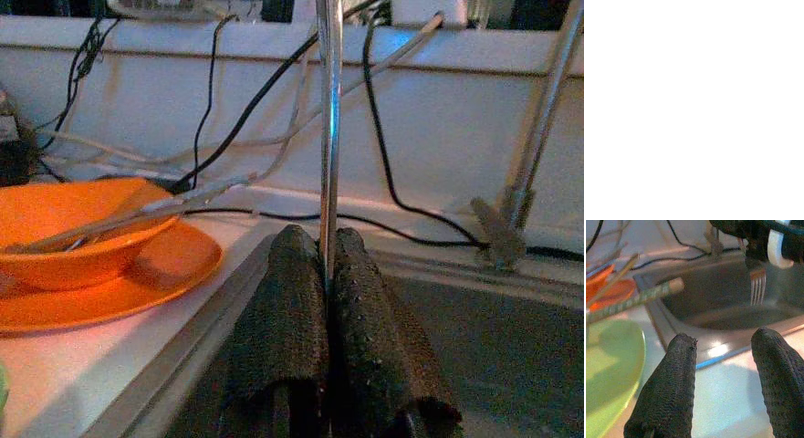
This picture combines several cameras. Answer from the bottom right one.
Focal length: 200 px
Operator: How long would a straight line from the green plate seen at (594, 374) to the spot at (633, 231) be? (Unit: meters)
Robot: ~0.435 meters
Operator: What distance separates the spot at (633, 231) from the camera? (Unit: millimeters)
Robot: ~516 millimeters
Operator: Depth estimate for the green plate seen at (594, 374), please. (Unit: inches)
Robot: ~8.2 inches
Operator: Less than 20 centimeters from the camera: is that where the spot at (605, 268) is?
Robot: no
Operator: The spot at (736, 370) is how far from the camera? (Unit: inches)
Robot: ~8.3 inches
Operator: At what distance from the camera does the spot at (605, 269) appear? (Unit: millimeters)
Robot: ~386 millimeters
